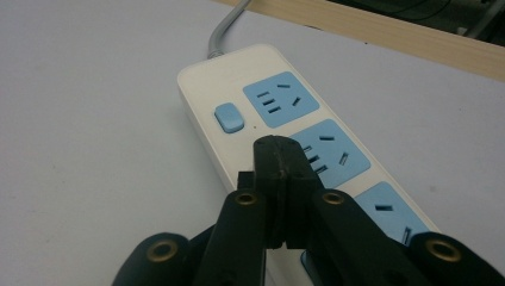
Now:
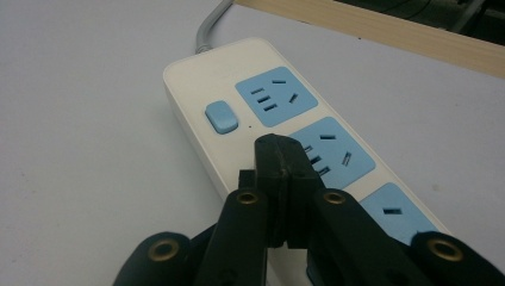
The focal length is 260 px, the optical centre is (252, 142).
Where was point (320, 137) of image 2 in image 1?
[320, 138]
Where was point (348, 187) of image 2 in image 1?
[343, 185]
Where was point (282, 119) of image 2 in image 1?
[285, 121]
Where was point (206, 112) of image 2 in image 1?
[215, 113]
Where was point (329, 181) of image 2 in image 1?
[326, 179]
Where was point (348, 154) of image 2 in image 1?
[345, 154]
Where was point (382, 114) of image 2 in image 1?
[385, 118]
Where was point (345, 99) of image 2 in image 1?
[349, 102]
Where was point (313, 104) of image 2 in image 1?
[315, 107]
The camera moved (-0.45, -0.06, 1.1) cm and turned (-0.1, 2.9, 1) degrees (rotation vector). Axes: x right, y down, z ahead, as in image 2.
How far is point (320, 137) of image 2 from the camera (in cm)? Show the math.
Same point in image 1: (320, 138)
Lens distortion: small
Without the rotation = (320, 138) rotated by (0.1, -2.9, -1) degrees = (306, 137)
Disparity in x = 306 - 320 = -14 px
Pixels from centre = 306 - 252 = 54 px
Depth = (focal length × move right - pixels from centre × move ahead) / disparity = (260 × (-0.45) - 54 × 1.1) / (-14) = (-117 - 59.4) / (-14) = -176.4 / (-14) = 12.6 cm
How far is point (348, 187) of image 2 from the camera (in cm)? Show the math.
Same point in image 1: (343, 185)
Lens distortion: small
Without the rotation = (343, 185) rotated by (0.1, -2.9, -1) degrees = (329, 182)
Disparity in x = 329 - 348 = -19 px
Pixels from centre = 329 - 252 = 77 px
Depth = (focal length × move right - pixels from centre × move ahead) / disparity = (260 × (-0.45) - 77 × 1.1) / (-19) = (-117 - 84.7) / (-19) = -201.7 / (-19) = 10.6 cm
